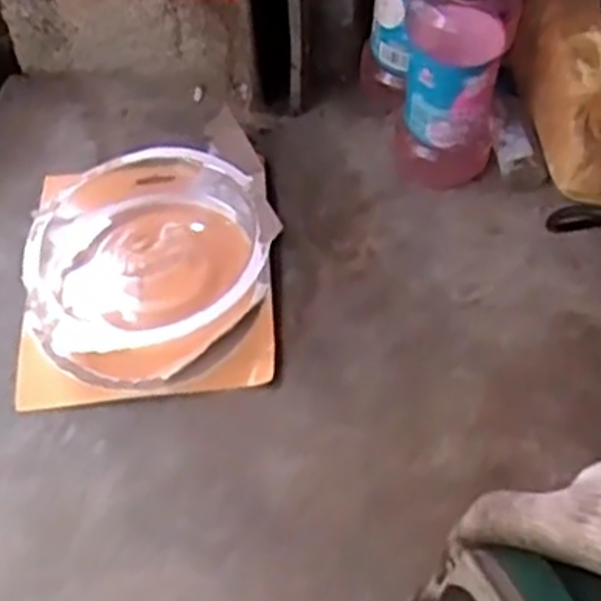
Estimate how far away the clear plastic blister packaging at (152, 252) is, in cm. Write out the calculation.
Edge pixels: (22, 265), (267, 265)
Real size ~ 15.7 cm
Size in the image = 267 - 22 = 245 px
Focal length ~ 930 px
Depth = focal length * real size / size in the image = 930 * 15.7 / 245 = 59.6 cm
